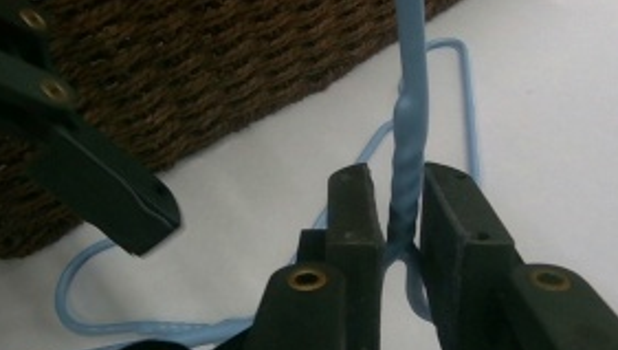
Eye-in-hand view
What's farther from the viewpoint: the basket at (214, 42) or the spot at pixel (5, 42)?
the basket at (214, 42)
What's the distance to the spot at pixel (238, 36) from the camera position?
0.24 meters
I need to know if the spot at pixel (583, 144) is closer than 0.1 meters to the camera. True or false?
false
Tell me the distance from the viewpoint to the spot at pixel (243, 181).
0.26 meters
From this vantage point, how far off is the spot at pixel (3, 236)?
0.23 meters
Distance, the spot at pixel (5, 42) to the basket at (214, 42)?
0.10 meters
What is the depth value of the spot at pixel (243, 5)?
0.23 meters
